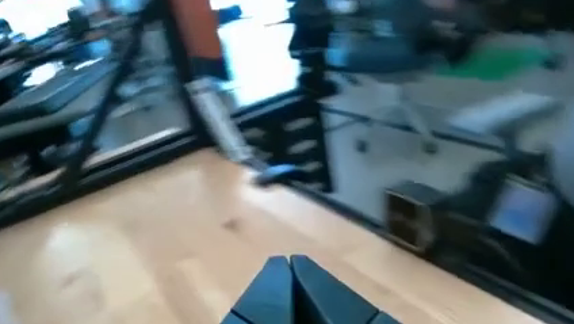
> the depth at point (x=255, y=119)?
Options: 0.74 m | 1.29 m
0.74 m
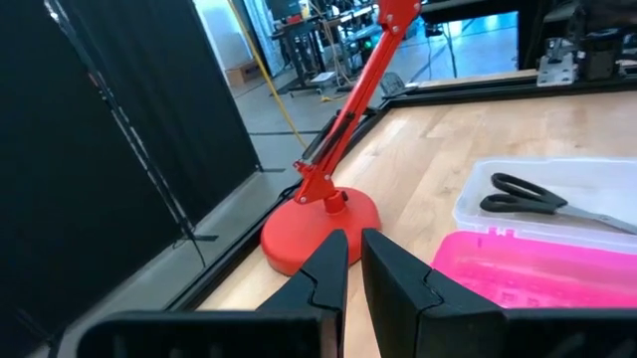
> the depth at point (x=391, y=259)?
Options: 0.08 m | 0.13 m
0.08 m
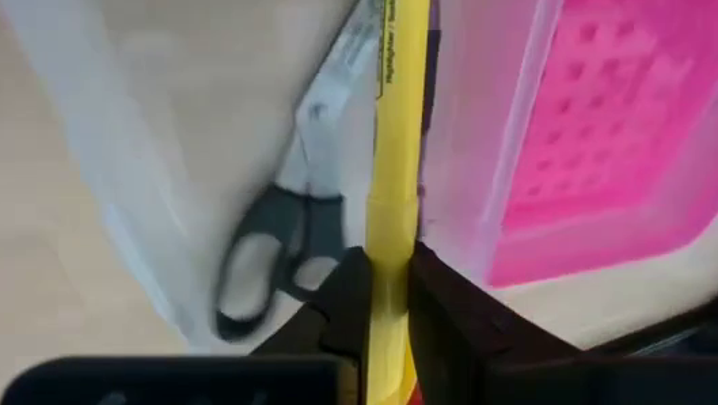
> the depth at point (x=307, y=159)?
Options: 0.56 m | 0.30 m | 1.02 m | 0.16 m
0.16 m
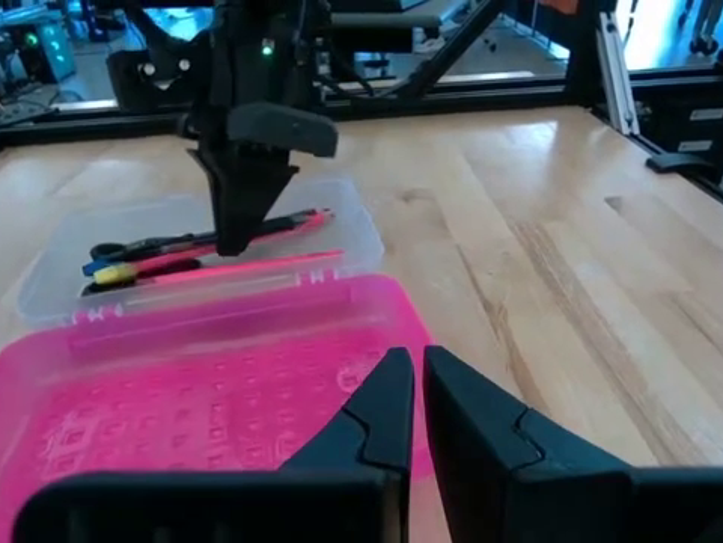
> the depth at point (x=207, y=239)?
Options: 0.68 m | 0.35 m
0.35 m
